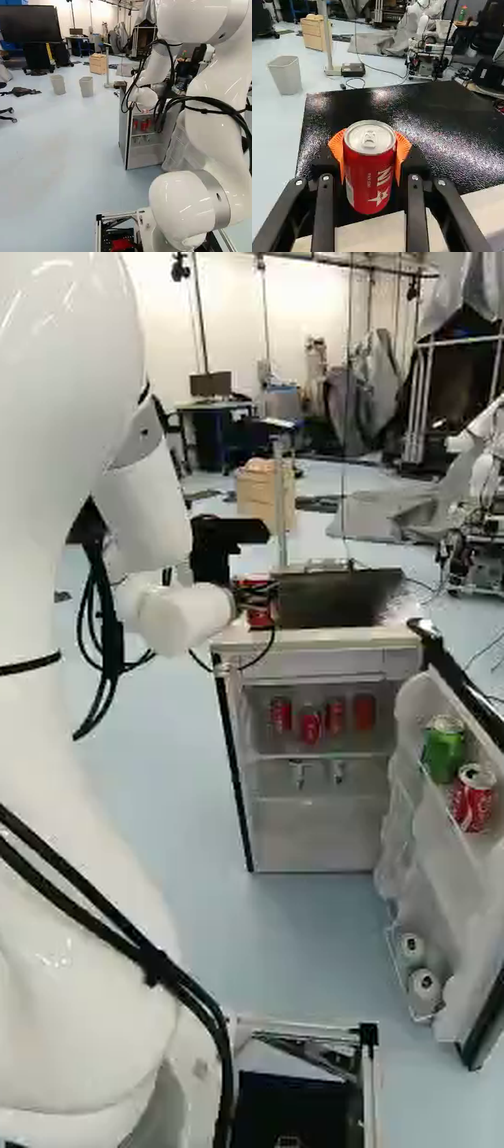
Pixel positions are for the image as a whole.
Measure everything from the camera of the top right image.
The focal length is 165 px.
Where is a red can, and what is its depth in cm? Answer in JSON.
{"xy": [370, 176], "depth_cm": 16.9}
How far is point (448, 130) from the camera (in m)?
0.344
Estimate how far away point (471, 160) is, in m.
0.285
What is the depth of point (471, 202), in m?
0.225
